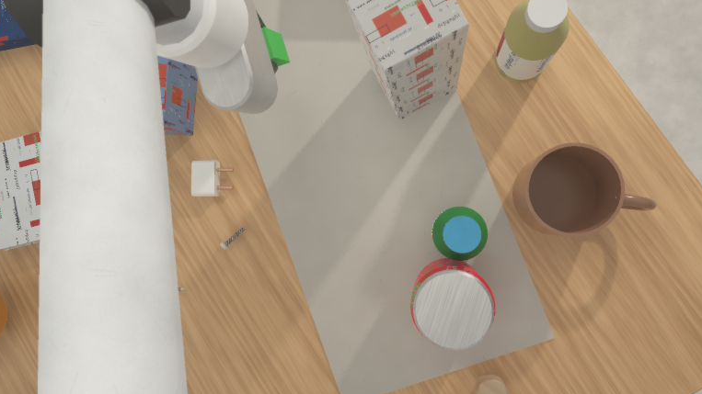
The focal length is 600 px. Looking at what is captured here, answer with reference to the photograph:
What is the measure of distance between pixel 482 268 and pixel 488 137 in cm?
13.3

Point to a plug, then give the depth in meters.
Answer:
(207, 178), 0.633 meters

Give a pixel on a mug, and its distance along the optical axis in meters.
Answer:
[572, 191], 0.597 meters

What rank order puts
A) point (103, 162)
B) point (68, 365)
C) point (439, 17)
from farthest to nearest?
point (439, 17) > point (103, 162) > point (68, 365)

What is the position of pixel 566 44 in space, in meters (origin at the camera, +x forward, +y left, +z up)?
(0.608, -0.215, 0.153)

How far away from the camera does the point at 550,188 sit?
600mm

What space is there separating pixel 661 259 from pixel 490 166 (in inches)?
7.24

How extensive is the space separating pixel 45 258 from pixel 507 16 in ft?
1.734

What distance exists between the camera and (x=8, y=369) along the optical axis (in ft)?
2.209

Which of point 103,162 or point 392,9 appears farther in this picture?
point 392,9

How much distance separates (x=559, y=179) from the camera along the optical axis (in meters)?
0.599

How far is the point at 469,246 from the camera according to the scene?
1.580ft

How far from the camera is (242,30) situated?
40.5 cm

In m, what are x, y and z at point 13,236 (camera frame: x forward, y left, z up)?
(0.653, 0.376, -0.044)

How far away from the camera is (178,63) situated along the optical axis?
60.7 cm

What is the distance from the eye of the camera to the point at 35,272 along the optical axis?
674 mm

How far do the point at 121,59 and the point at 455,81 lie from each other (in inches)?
15.20

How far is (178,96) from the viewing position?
0.610 meters

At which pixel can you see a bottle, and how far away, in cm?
(459, 233), 48.3 cm
